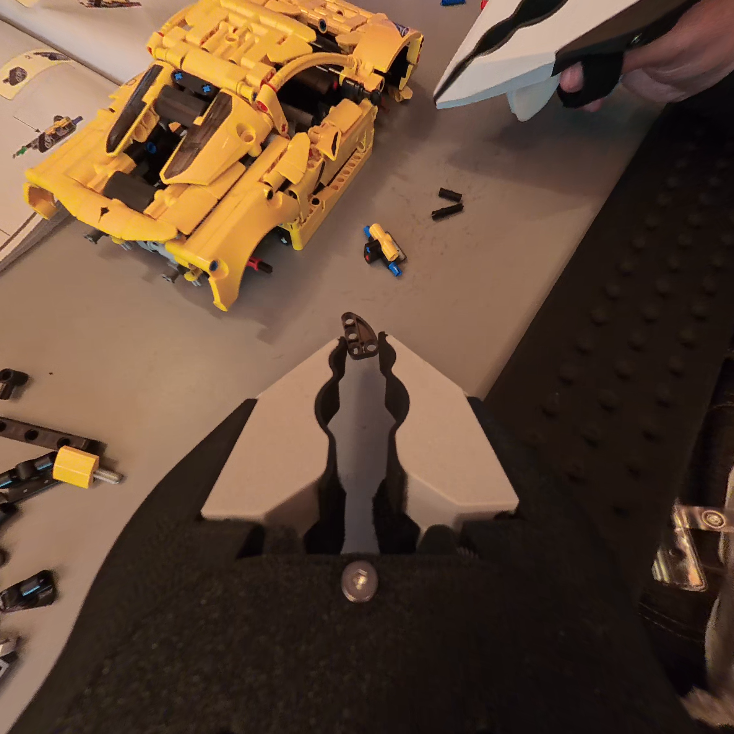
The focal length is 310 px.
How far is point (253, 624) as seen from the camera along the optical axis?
45 mm

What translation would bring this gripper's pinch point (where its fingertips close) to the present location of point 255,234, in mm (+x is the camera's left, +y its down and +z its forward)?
(55, -51, -2)

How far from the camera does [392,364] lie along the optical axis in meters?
0.116

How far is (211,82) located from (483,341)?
19.5cm

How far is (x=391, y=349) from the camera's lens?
12.1 centimetres

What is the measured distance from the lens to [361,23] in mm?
209

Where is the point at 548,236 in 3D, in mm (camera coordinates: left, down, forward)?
(-127, -92, 216)

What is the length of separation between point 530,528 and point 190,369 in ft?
0.570

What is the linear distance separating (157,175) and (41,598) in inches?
8.13

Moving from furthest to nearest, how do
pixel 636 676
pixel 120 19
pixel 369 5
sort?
1. pixel 369 5
2. pixel 120 19
3. pixel 636 676

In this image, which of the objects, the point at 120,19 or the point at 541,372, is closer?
the point at 541,372

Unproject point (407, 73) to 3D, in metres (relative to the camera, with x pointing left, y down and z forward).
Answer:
(-0.030, -0.217, 0.228)

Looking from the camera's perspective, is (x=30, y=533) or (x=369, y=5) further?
(x=369, y=5)

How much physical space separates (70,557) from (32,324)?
4.98 inches

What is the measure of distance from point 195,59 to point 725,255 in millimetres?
323

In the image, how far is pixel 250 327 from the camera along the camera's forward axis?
0.182 metres

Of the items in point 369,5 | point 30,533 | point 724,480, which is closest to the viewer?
point 30,533

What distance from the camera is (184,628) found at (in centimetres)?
4.5

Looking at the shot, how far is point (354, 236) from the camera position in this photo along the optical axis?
0.675 ft

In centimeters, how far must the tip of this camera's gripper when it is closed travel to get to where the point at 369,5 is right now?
34.1

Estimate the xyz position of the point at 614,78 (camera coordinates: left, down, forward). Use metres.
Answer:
(-0.148, -0.172, 0.184)

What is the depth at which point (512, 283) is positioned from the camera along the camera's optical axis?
0.203 metres

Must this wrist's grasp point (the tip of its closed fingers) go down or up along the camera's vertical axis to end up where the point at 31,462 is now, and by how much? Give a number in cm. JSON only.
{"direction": "down", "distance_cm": 6.0}

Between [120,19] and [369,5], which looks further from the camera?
[369,5]

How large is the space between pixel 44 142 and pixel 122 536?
0.263 m

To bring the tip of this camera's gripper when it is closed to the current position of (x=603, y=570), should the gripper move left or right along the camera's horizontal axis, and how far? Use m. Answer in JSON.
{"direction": "right", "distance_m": 0.042}

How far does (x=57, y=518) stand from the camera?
14.6 cm
